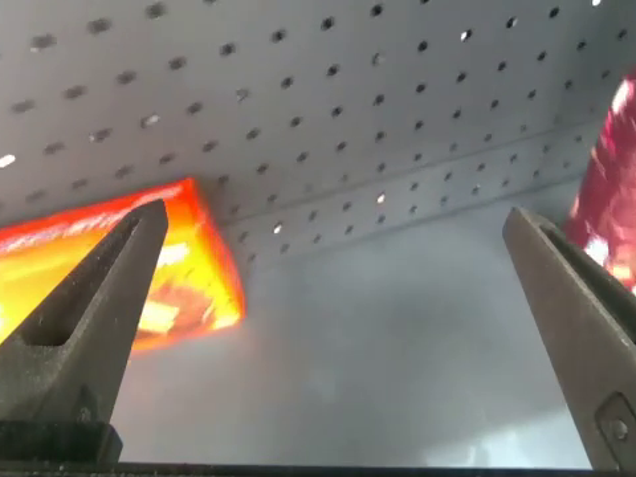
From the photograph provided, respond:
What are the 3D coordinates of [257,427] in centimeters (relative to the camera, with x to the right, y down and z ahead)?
(-3.6, 11.3, 25.7)

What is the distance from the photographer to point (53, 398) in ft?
0.22

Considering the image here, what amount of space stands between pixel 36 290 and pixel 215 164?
4.70 inches

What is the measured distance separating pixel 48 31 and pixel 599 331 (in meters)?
0.22

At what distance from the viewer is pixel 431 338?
11.23 inches

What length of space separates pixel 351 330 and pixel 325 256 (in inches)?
2.47

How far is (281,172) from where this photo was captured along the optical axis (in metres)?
0.27

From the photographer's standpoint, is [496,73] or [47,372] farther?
[496,73]

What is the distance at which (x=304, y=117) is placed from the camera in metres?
0.25

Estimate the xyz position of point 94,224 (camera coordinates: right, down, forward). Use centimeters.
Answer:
(-12.1, -0.8, 23.1)

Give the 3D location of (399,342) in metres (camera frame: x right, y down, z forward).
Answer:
(0.053, 0.068, 0.286)

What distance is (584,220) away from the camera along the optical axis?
255 mm

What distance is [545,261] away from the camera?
0.346ft

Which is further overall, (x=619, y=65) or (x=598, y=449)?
(x=619, y=65)

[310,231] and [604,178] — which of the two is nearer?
[604,178]

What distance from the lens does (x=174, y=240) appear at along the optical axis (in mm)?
227

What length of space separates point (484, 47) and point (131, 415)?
0.988ft

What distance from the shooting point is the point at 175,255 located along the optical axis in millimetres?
234

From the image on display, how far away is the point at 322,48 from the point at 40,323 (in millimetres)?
188

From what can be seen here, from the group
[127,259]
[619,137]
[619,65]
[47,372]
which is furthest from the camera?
[619,65]

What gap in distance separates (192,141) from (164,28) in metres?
0.06

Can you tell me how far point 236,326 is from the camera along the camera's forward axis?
0.30m

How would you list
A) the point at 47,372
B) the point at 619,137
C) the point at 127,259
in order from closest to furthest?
the point at 47,372 < the point at 127,259 < the point at 619,137
